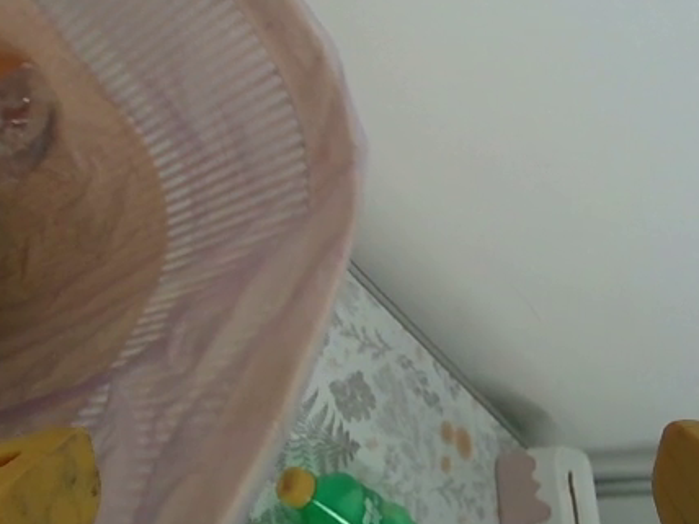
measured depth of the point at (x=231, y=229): 9.9 in
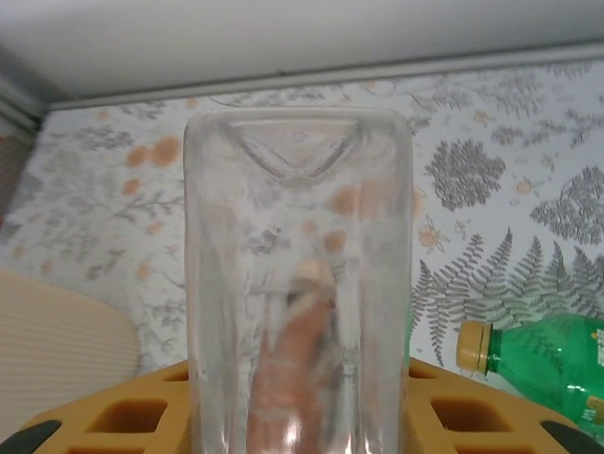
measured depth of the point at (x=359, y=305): 2.7 in
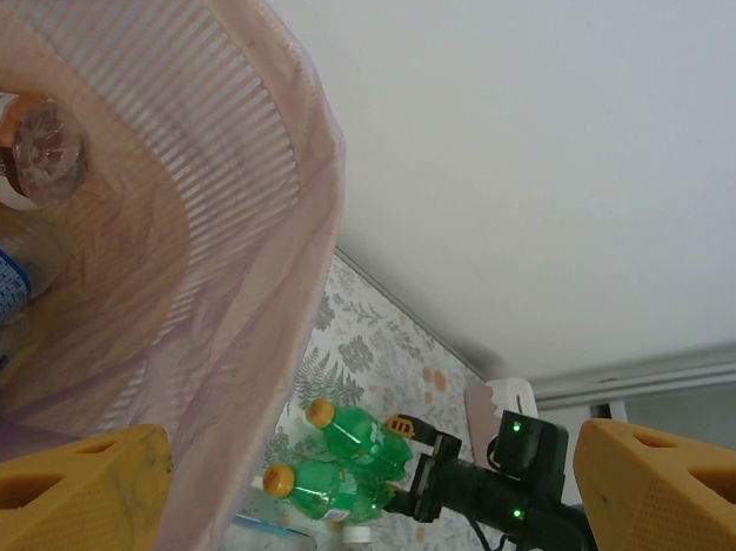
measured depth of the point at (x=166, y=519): 4.5 in
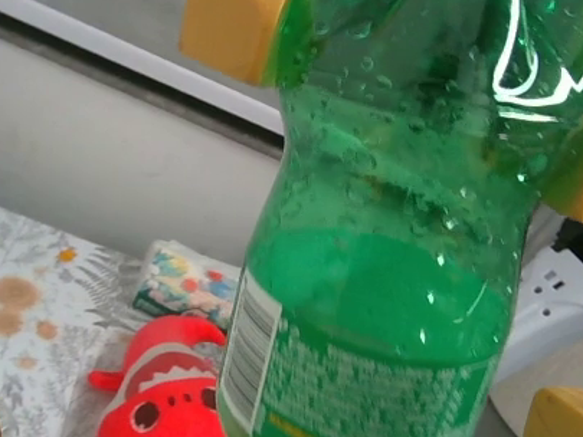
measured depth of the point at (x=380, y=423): 4.2 in
